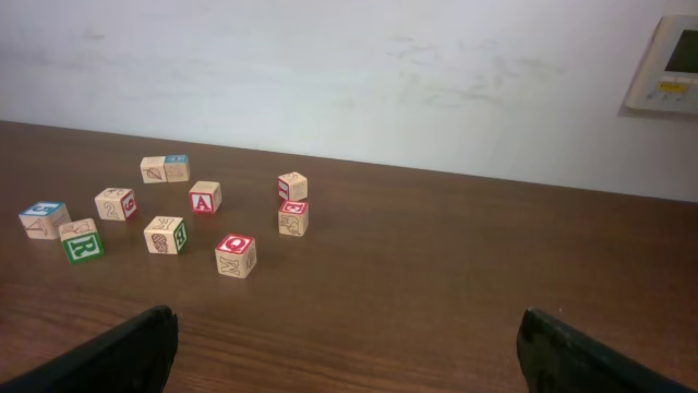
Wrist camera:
**Question:** in the frame, does the light-wood block @ (x=236, y=250) sit left or right of the green-edged block @ (x=83, y=247)?
A: left B: right
**Answer:** B

**Question:** Horizontally speaking, does the brown drawing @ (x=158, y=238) need to move left or right to be in the middle of the image?
A: right B: left
**Answer:** A

**Question:** Is the light-wood block @ (x=236, y=250) narrow enough to fit between fingers with a 5 centimeters opening?
A: No B: Yes
**Answer:** B

